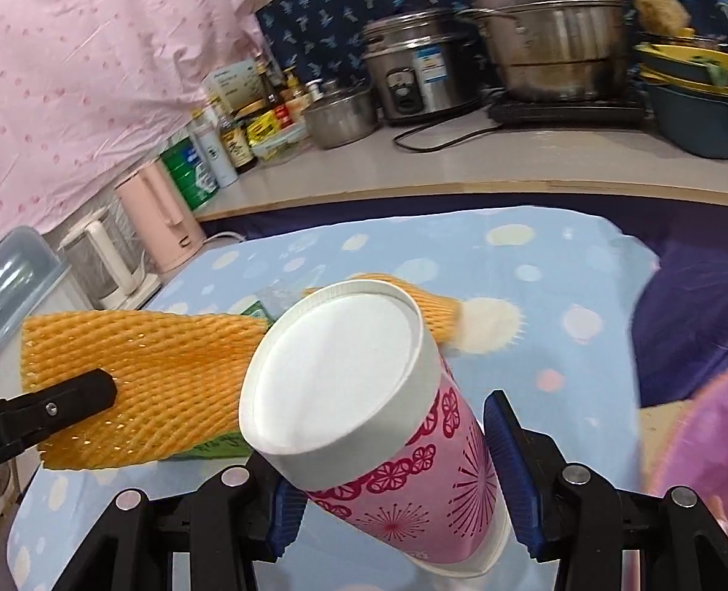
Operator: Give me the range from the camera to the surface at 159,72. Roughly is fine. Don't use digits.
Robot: Eighty-five centimetres.
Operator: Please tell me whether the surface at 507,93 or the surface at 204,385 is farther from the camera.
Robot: The surface at 507,93.
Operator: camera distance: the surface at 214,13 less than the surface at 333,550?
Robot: No.
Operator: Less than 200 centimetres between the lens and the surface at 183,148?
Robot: Yes.
